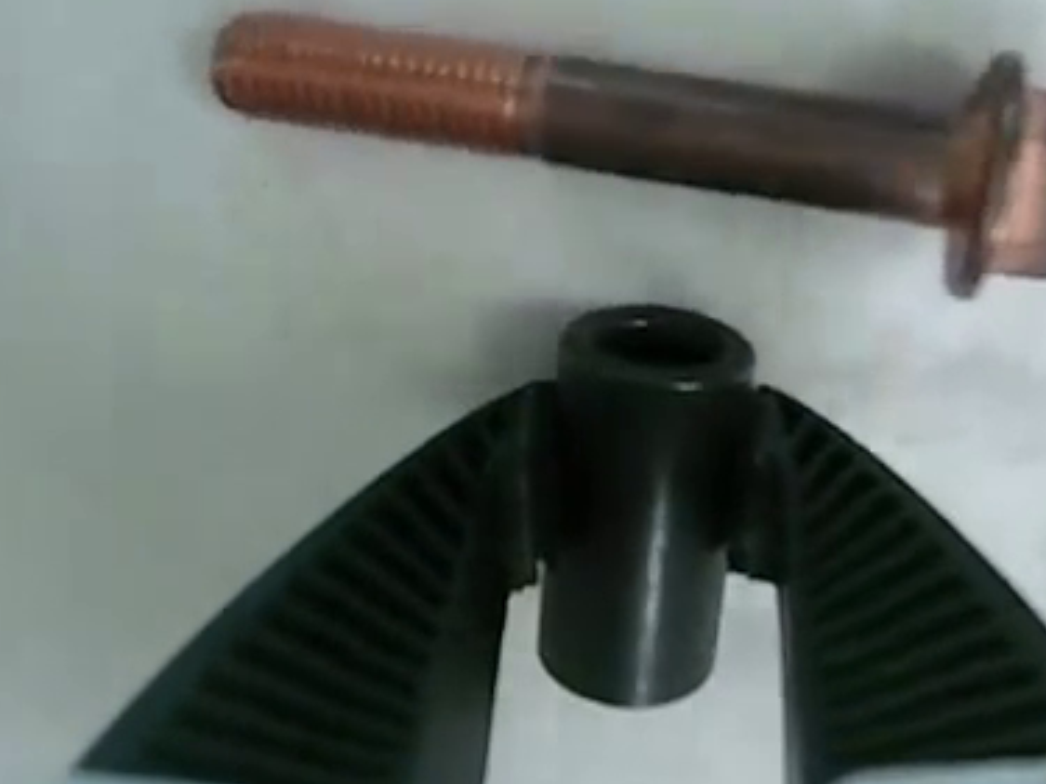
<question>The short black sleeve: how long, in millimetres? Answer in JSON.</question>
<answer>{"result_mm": 42}</answer>
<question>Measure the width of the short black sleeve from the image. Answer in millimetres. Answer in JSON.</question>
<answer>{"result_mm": 19}</answer>
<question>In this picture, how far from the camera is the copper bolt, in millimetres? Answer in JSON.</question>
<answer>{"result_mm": 124}</answer>
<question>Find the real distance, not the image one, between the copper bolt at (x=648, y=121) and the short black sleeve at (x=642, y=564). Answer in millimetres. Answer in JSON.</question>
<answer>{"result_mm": 44}</answer>
